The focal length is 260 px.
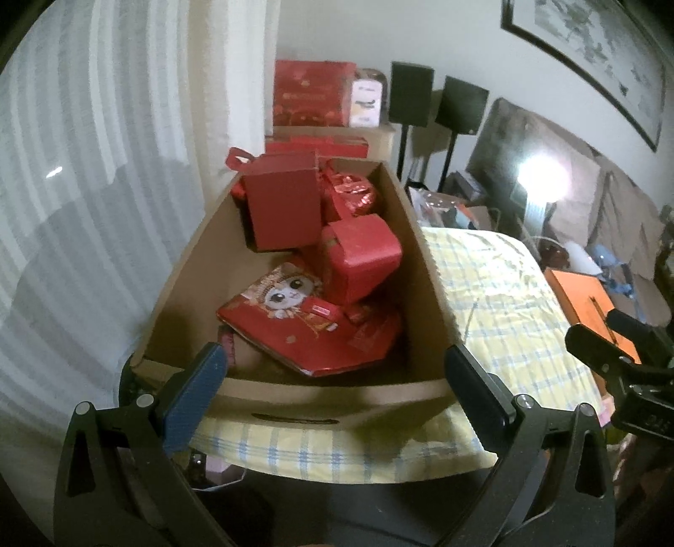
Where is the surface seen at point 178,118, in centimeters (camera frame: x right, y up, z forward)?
(-24.5, 24.0, 30.1)

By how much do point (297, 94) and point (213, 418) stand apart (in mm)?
757

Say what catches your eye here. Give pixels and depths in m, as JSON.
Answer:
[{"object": "rounded red box", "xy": [362, 253], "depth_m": 0.239}, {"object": "tall red box", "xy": [282, 202], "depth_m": 0.329}, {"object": "cardboard box", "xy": [430, 269], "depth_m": 0.222}]

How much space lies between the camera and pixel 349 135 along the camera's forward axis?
69.9 cm

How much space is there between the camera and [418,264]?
248mm

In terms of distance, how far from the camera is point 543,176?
0.575 m

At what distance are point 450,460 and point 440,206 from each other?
817 mm

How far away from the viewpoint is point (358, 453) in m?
0.199

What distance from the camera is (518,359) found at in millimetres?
275

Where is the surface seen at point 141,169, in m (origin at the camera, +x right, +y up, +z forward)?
(-0.307, 0.162, 0.305)

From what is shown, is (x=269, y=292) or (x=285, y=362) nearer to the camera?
(x=285, y=362)

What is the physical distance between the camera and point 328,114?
25.78 inches

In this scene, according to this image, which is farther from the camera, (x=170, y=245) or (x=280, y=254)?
(x=170, y=245)

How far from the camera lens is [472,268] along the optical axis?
402mm

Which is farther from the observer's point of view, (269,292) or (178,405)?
(269,292)

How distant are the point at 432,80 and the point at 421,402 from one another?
88.7 cm

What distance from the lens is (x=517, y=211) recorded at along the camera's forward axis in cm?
71.7

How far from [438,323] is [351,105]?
73.9cm
